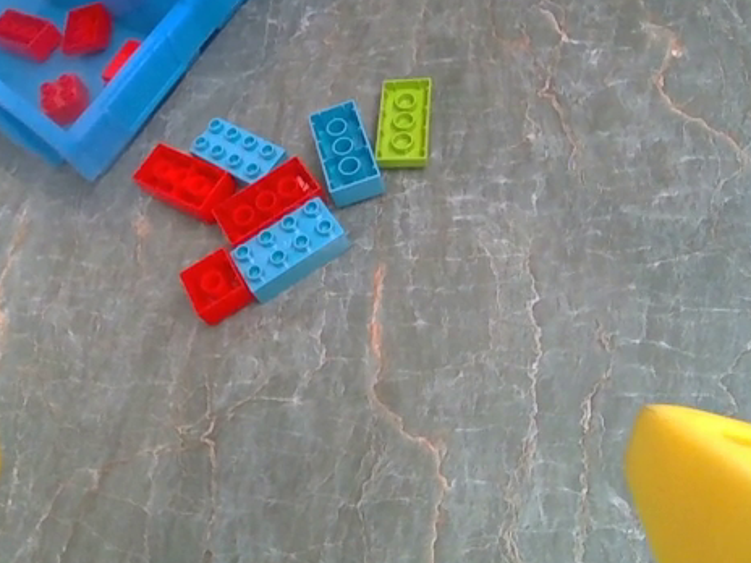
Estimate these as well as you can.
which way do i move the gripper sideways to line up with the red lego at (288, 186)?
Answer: Left.
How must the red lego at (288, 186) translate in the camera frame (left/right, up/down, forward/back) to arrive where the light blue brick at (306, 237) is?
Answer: 0.4 inches to the right, 1.2 inches down, 1.1 inches back.
